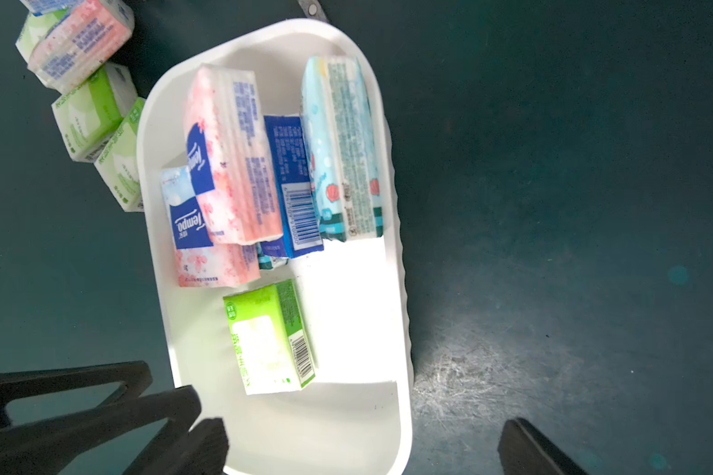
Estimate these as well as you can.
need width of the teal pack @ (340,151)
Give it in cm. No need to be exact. 3cm
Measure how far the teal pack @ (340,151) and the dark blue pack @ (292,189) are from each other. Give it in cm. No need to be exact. 5cm
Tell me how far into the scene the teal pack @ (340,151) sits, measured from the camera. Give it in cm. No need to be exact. 14cm
